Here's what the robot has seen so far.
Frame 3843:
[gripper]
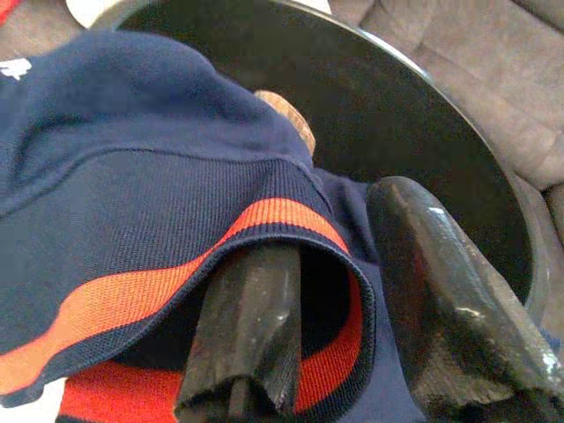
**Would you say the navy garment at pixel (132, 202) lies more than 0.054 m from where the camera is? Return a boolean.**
True

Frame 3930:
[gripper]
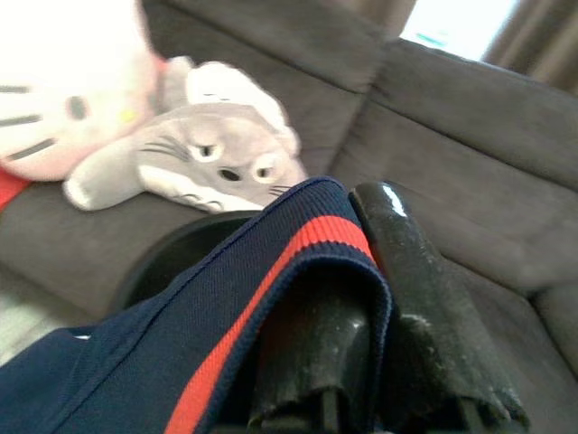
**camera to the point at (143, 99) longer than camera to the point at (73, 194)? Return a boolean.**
True

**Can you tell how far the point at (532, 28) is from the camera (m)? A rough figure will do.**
1.06 m.

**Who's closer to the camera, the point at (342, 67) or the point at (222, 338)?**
The point at (222, 338).

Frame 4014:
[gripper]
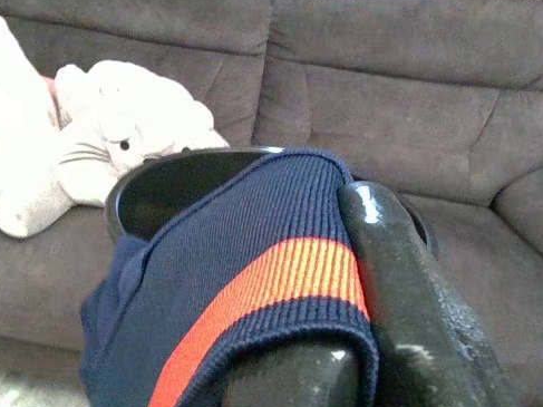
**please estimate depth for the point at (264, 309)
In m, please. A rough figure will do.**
0.06 m.

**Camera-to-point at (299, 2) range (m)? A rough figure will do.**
1.17 m.

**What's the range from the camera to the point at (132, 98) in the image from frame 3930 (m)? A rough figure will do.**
0.72 m.

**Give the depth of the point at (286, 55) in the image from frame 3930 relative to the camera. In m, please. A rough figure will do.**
0.96 m.

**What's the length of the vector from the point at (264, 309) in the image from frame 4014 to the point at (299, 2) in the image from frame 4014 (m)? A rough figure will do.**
1.23 m.

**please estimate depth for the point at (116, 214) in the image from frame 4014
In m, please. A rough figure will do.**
0.38 m.

